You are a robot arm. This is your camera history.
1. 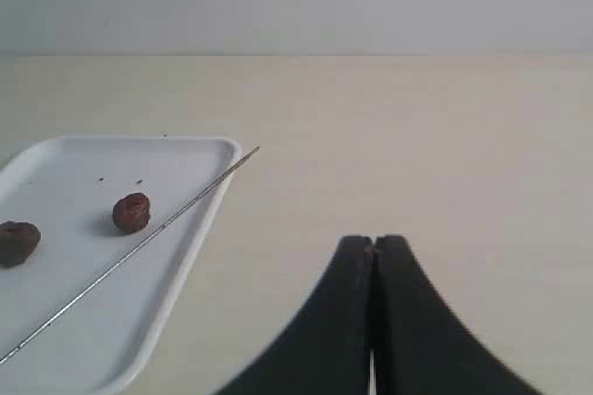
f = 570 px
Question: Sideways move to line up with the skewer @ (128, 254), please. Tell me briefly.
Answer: The lateral move that lines the hand up with the skewer @ (128, 254) is 167 millimetres left.

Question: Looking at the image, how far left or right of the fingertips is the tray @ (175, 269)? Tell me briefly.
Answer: To be in line with the tray @ (175, 269), the fingertips should slide 130 millimetres left.

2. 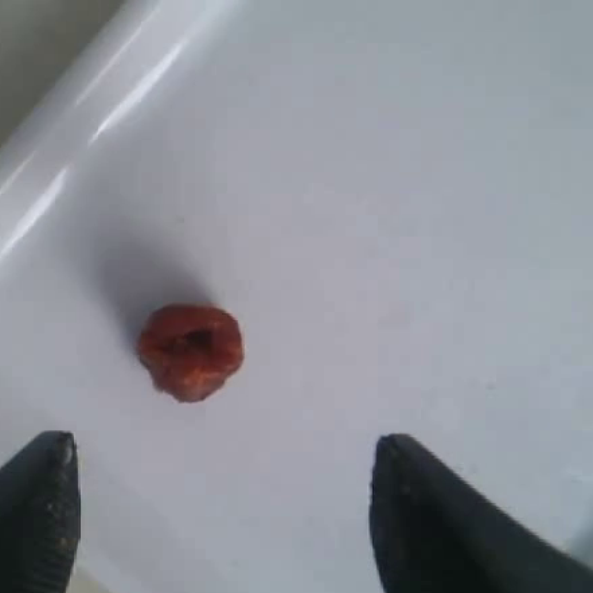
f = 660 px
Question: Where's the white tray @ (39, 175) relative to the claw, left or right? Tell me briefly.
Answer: In the photo, the white tray @ (39, 175) is found to the left of the gripper.

